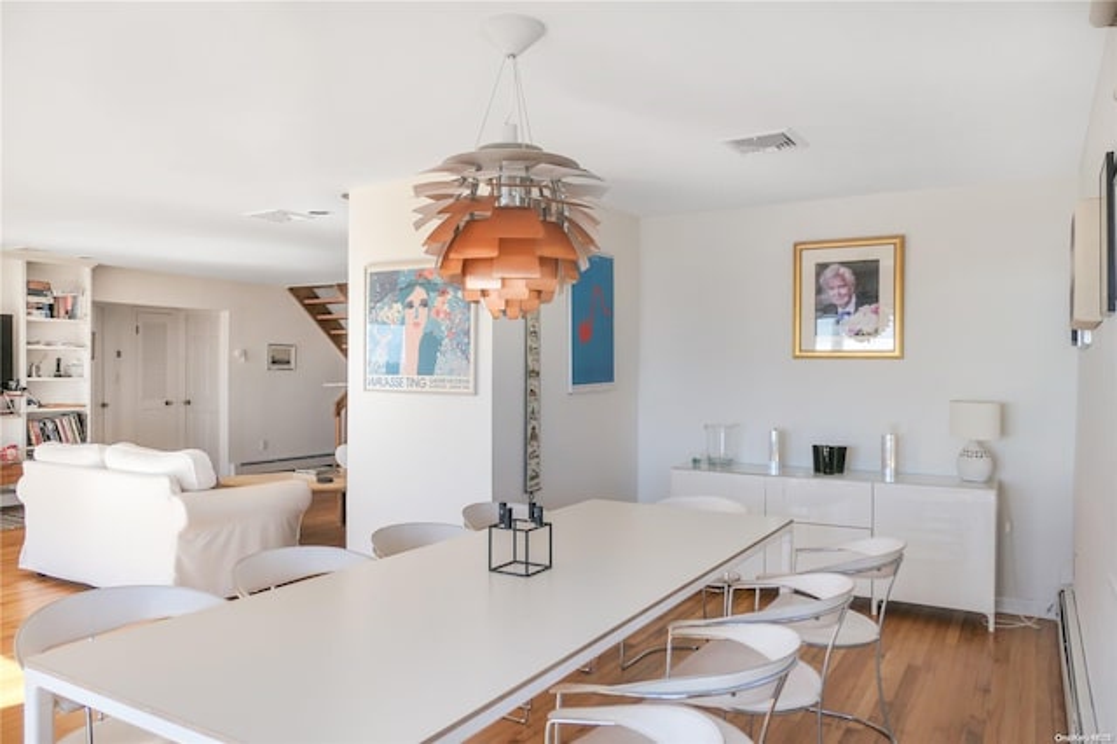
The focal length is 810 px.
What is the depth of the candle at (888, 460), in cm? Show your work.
Edges: (889, 431), (889, 482)
Physical size ≈ 30.0 cm
Size in pixels = 482 - 431 = 51 px
Distance from the camera = focal length * physical size / size in pixels = 810 * 30.0 / 51 = 476.5 cm
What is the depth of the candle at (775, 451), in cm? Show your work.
Edges: (776, 427), (775, 475)
Physical size ≈ 30.8 cm
Size in pixels = sqrt((776 - 775)^2 + (475 - 427)^2) = 48 px
Distance from the camera = focal length * physical size / size in pixels = 810 * 30.8 / 48 = 519.8 cm
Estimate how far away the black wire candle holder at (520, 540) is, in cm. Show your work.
Edges: (519, 503), (519, 577)
Physical size ≈ 24.2 cm
Size in pixels = 577 - 503 = 74 px
Distance from the camera = focal length * physical size / size in pixels = 810 * 24.2 / 74 = 264.9 cm
